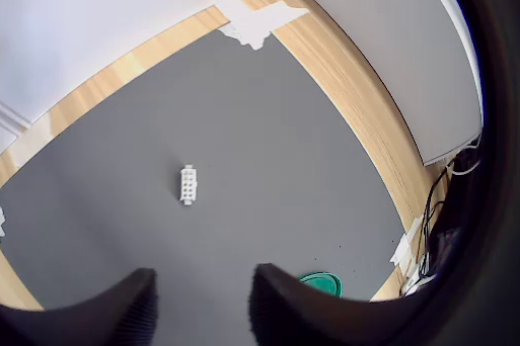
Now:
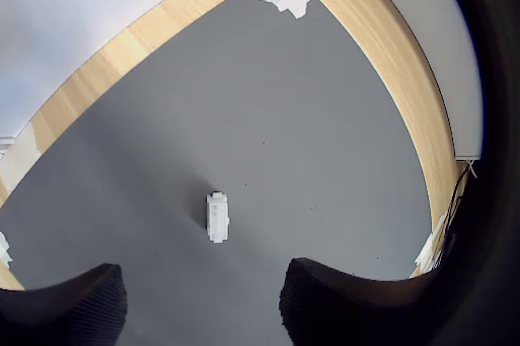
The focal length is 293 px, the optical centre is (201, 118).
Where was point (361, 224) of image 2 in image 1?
[315, 210]
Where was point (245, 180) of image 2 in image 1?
[211, 163]
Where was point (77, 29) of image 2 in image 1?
[99, 42]
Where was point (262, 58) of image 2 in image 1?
[226, 77]
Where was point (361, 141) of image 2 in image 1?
[307, 140]
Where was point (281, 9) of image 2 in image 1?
[243, 43]
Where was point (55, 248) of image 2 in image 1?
[51, 218]
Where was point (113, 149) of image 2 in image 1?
[113, 135]
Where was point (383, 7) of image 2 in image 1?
[335, 39]
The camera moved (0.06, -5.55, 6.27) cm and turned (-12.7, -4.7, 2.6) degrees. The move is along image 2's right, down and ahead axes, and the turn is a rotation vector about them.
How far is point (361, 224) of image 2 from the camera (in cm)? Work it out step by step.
In image 1: (315, 210)
Lens distortion: too large to triangulate
Depth by eye ≈ 17.1 cm
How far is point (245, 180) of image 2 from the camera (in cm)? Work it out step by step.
In image 1: (211, 163)
Lens distortion: small
With the camera's turn undone = (211, 163) rotated by (12.7, 4.7, -2.6) degrees = (236, 97)
Disparity in y = 97 - 180 = -83 px
Pixels from centre = 97 - 118 = -21 px
Depth = (focal length · move down - pixels from centre · move ahead) / disparity = (293 · (-5.55) - (-21) · 6.27) / (-83) = (-1626.15 - (-131.67)) / (-83) = -1494.48 / (-83) = 18.0 cm
